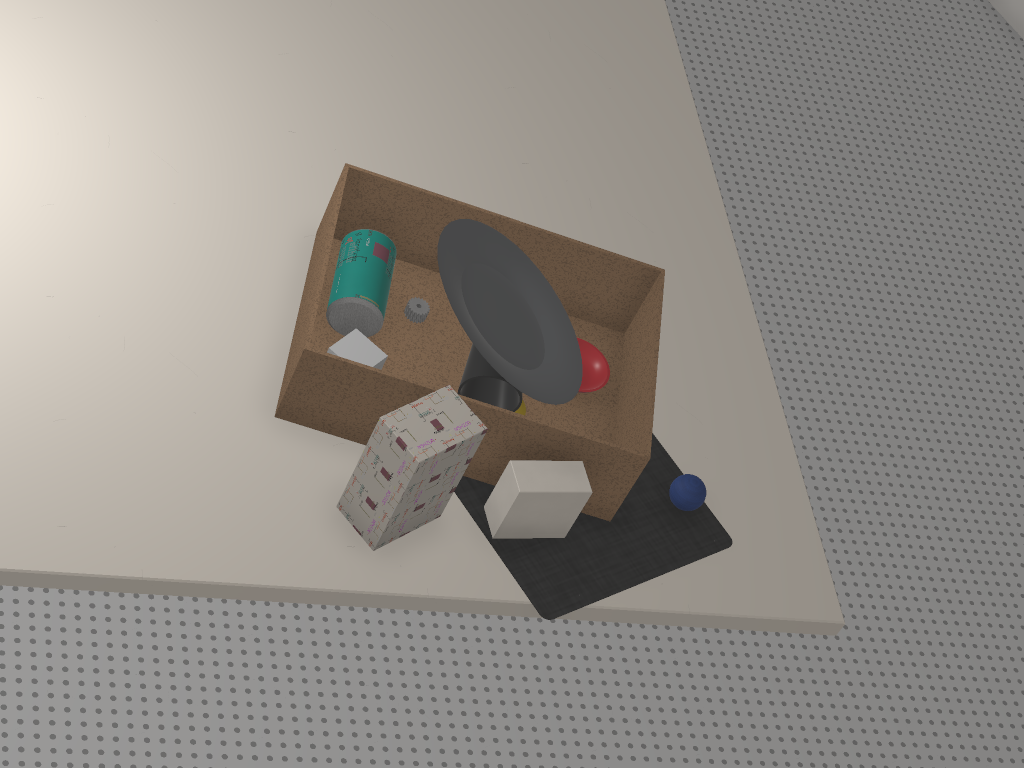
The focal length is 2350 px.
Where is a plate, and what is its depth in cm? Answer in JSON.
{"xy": [510, 311], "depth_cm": 268.6}
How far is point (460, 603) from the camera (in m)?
2.540
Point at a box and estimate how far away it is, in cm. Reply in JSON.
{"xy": [411, 467], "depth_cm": 243.0}
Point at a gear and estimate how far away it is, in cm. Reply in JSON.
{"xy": [416, 310], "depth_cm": 275.4}
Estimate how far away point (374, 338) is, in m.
2.725
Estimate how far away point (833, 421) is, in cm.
396.6
